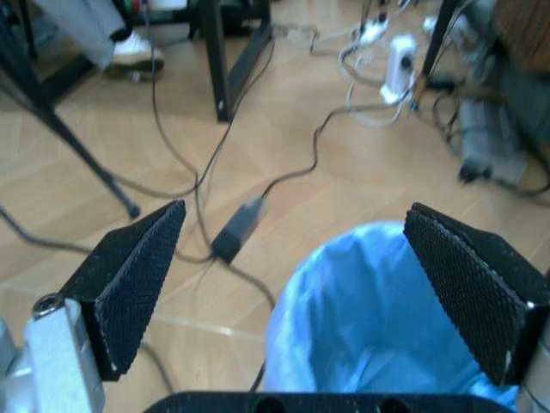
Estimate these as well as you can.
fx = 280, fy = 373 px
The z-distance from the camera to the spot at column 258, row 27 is 58.2 inches.
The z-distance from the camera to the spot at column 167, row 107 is 47.0 inches.
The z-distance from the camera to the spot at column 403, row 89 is 40.1 inches.
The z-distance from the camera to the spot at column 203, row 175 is 34.8 inches.
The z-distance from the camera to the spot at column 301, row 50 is 57.3 inches.
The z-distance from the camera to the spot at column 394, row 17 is 65.5 inches.
